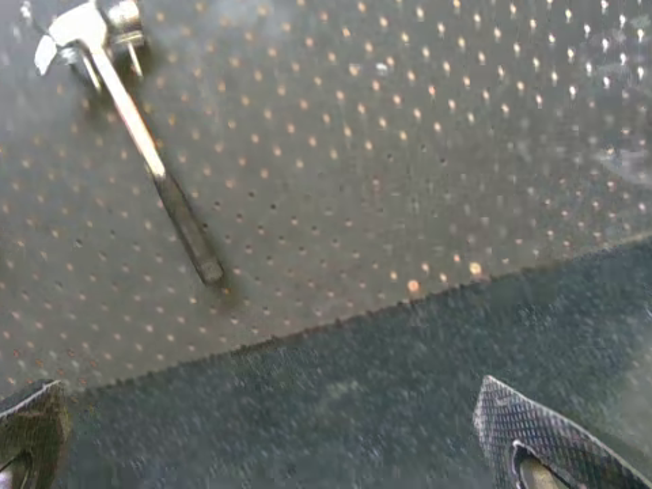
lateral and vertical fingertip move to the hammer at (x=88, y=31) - 4.2 in left / 2.5 in up
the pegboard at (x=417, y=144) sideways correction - 3.9 in right
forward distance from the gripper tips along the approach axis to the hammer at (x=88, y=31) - 8.0 in
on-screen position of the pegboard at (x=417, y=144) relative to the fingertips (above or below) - above
